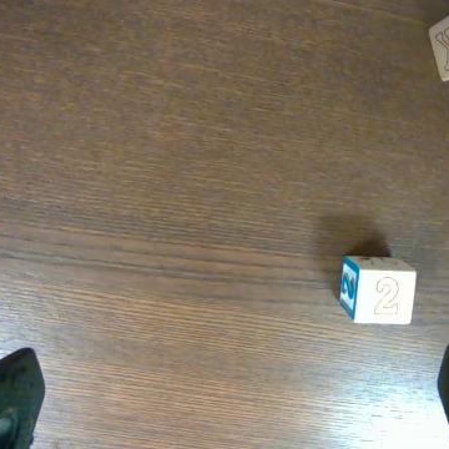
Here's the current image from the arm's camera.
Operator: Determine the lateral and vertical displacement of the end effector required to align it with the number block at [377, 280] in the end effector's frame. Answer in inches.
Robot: Move the gripper 2.7 in to the right and 1.8 in down.
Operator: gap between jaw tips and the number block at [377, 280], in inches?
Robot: It measures 5.2 in.
